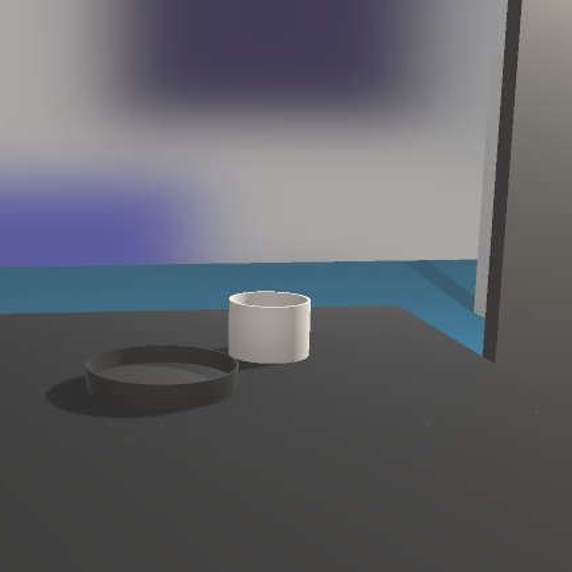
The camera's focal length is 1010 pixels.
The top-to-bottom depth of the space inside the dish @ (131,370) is 16 mm.
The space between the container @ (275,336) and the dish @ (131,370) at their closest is 53 mm.
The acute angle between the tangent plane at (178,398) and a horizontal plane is 85°.
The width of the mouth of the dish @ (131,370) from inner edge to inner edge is 129 mm.
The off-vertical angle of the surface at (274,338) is 0°.
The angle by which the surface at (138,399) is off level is 84°.
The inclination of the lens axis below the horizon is 11°.
